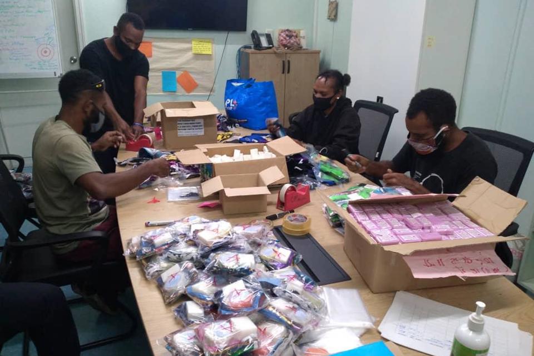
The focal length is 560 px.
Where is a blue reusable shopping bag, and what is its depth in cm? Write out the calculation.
Position in the image: (251, 101)
Endpoints: (226, 88), (277, 116)
Span in the image = √((277 - 226)² + (116 - 88)²) = 58 px
Actual span ≈ 37.3 cm
Depth = focal length · actual span / span in the image = 560 · 37.3 / 58 = 360.1 cm
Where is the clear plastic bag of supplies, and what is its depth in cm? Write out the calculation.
Position in the image: (290, 315)
Endpoints: (266, 306), (316, 325)
Span in the image = √((316 - 266)² + (325 - 306)²) = 53 px
Actual span ≈ 13.5 cm
Depth = focal length · actual span / span in the image = 560 · 13.5 / 53 = 142.6 cm
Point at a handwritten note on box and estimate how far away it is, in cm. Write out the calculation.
Position in the image: (457, 262)
Endpoints: (406, 262), (503, 262)
Span in the image = 503 - 406 = 97 px
Actual span ≈ 26.9 cm
Depth = focal length · actual span / span in the image = 560 · 26.9 / 97 = 155.3 cm
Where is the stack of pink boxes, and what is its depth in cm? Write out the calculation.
Position in the image: (415, 222)
Endpoints: (348, 211), (494, 234)
Span in the image = √((494 - 348)² + (234 - 211)²) = 148 px
Actual span ≈ 43.8 cm
Depth = focal length · actual span / span in the image = 560 · 43.8 / 148 = 165.7 cm
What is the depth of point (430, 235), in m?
1.593
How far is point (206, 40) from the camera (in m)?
5.020
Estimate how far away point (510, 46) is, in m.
3.180
